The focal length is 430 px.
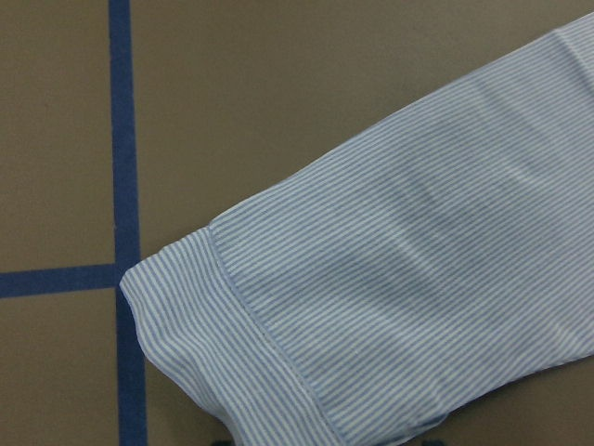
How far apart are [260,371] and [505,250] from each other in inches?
5.22

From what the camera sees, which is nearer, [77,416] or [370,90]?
[77,416]

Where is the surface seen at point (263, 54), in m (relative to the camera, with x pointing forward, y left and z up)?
(0.220, 0.018, 0.087)

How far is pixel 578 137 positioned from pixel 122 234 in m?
0.246

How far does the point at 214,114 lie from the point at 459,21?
0.158m

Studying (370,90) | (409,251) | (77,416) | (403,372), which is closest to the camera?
(77,416)

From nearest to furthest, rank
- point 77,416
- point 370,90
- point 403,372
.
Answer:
point 77,416 < point 403,372 < point 370,90

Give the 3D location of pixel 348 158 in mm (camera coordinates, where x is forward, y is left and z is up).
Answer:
(209, -25, 33)

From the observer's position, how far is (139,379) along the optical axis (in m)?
0.166

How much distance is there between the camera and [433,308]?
194 mm

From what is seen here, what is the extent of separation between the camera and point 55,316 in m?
0.167

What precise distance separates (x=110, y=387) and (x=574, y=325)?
0.209 meters

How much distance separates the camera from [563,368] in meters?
0.203

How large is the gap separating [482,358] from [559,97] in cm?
16.2

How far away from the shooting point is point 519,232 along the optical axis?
217 mm

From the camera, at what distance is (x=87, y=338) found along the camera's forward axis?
0.167m

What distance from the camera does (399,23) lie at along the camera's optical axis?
0.244m

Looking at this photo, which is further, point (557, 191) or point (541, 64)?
point (541, 64)

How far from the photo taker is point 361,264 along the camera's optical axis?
194 millimetres

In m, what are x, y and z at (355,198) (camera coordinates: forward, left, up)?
(0.203, -0.027, 0.013)

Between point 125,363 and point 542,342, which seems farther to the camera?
point 542,342

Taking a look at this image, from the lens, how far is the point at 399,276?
0.642ft

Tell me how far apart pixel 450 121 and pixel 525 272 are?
8.6cm
